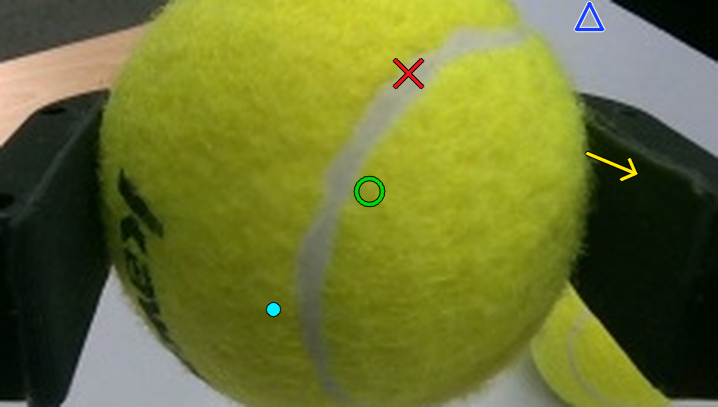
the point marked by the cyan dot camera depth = 7.7 cm
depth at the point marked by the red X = 7.4 cm
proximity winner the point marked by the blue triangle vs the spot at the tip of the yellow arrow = The spot at the tip of the yellow arrow
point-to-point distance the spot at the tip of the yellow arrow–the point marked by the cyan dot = 5.3 cm
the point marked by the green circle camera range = 7.3 cm
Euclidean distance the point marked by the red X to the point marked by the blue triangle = 59.8 cm
